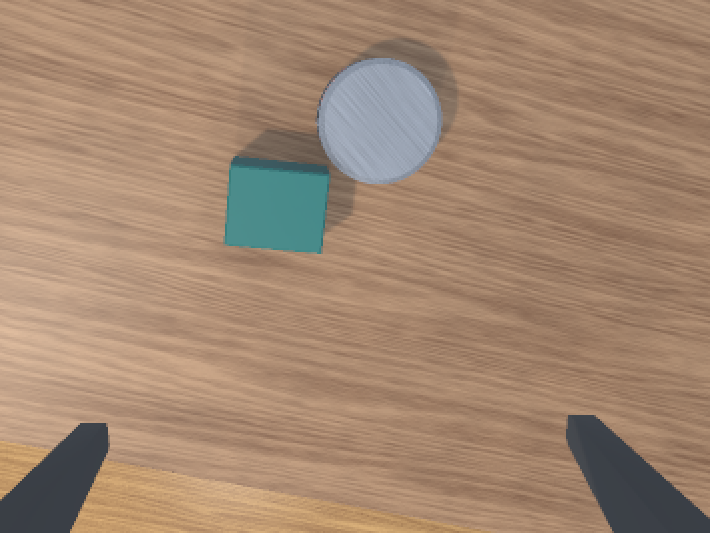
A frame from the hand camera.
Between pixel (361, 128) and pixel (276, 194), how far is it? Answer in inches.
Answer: Approx. 2.9 in.
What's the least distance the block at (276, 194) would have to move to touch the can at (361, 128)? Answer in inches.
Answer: Approx. 0.2 in.
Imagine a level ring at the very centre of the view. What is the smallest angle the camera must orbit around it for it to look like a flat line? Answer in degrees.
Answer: Approx. 73°.
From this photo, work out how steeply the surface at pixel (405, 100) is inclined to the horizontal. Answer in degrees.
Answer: Approx. 0°.
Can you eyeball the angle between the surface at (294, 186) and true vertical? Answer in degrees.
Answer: Approx. 90°.
